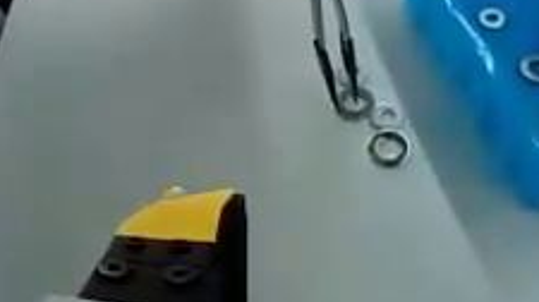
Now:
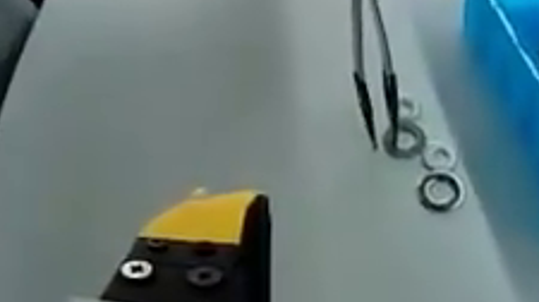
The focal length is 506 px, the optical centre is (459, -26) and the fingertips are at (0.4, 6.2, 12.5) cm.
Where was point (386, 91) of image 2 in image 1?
[344, 55]
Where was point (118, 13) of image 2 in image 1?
[82, 18]
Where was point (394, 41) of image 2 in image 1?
[349, 10]
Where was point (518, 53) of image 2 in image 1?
[455, 17]
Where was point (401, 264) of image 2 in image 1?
[358, 218]
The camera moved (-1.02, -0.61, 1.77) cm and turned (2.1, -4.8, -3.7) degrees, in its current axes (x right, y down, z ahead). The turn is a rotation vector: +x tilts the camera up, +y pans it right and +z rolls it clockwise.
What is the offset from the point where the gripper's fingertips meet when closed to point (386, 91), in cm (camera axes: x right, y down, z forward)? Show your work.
Same point in image 1: (344, 55)
Lens distortion: small
With the camera's turn undone = (344, 55) rotated by (-2.1, 4.8, 3.7) degrees = (382, 67)
Disparity in y = 67 − 91 = -24 px
Pixels from centre = 67 − (-26) = 93 px
Depth = (focal length × move down − pixels from centre × move ahead) / disparity = (506 × (-0.61) − 93 × 1.77) / (-24) = (-308.66 − 164.61) / (-24) = -473.27 / (-24) = 19.7 cm
Right of the camera = (x − centre x) × depth / focal length = (386 − 459) × 19.7 / 506 = -2.8 cm
Down from the camera = (y − centre y) × depth / focal length = (91 − (-26)) × 19.7 / 506 = 4.6 cm
Offset = (right, down, depth) − fingertips = (-2.8, 4.6, 19.7) − (0.4, 6.2, 12.5) = (-3.2, -1.6, 7.2) cm
If I closed now, would that point be between the fingertips? no
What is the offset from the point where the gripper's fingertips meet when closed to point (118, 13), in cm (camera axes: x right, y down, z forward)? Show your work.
Same point in image 1: (82, 18)
Lens distortion: too large to triangulate
Depth ≈ 27.2 cm
Right of the camera ≈ -21.9 cm
Down from the camera ≈ 2.5 cm
Offset = (right, down, depth) − fingertips = (-21.9, 2.5, 27.2) − (0.4, 6.2, 12.5) = (-22.3, -3.7, 14.7) cm
If I closed now, would that point be between the fingertips? no
